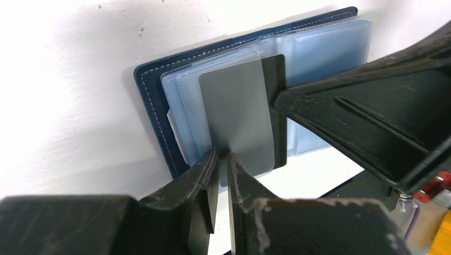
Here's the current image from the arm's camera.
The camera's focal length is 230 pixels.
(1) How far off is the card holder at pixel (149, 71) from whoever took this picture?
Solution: roughly 11.7 cm
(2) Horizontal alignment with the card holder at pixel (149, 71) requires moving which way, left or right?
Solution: left
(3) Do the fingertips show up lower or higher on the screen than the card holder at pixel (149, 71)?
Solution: lower
